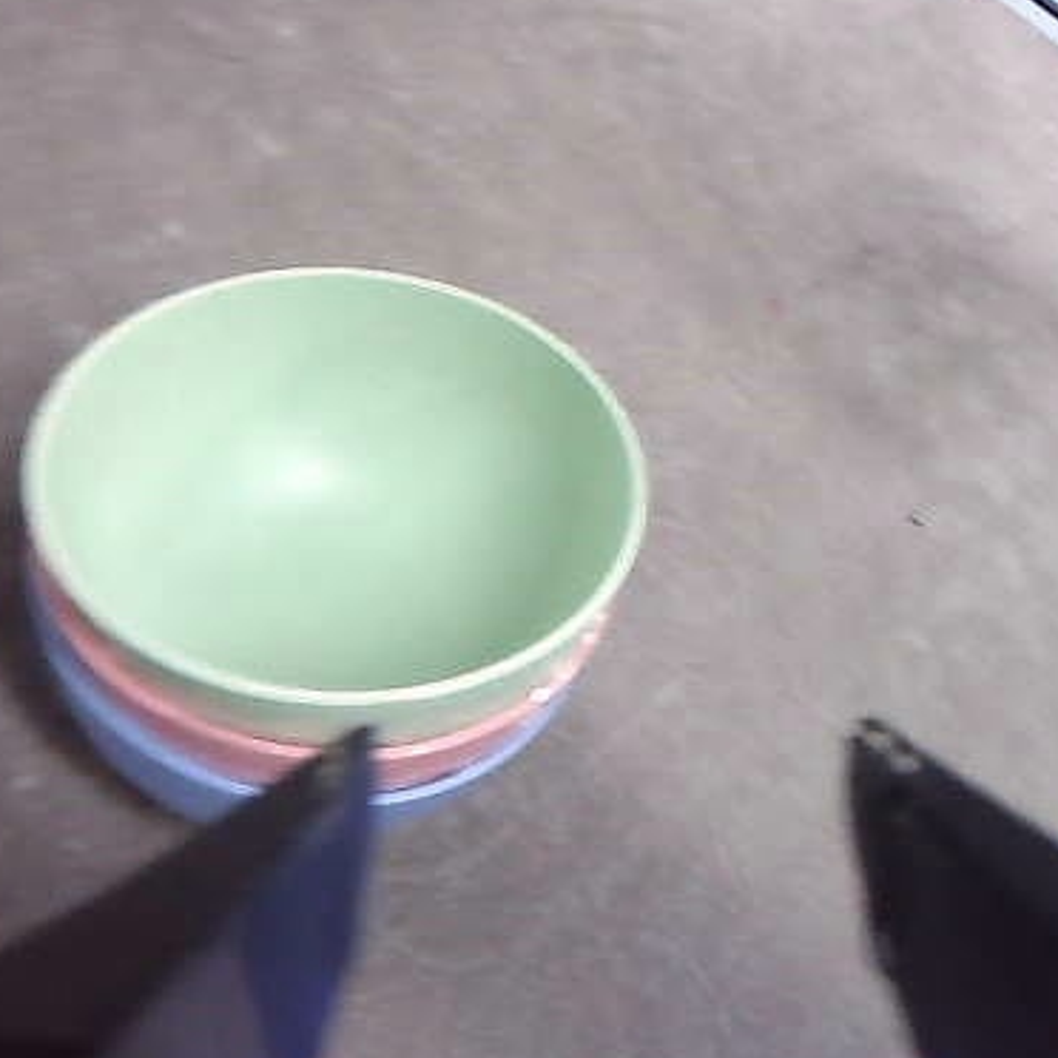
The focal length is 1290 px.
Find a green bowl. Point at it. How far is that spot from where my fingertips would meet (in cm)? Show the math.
Where the fingertips would meet: pixel (615, 766), depth ≈ 13.3 cm
Green bowl: pixel (339, 496), depth ≈ 42.1 cm
Ahead = object depth - fingertip depth = 42.1 - 13.3 = 28.8 cm
Right of the fingertips ≈ -9.0 cm
Down from the fingertips ≈ -3.0 cm
Total distance = sqrt(ahead^2 + right^2 + down^2) = sqrt(28.8^2 + (-9.0)^2 + (-3.0)^2) = 30.3 cm
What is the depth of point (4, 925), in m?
0.339
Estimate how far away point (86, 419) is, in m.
0.342
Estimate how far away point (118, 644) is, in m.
0.288
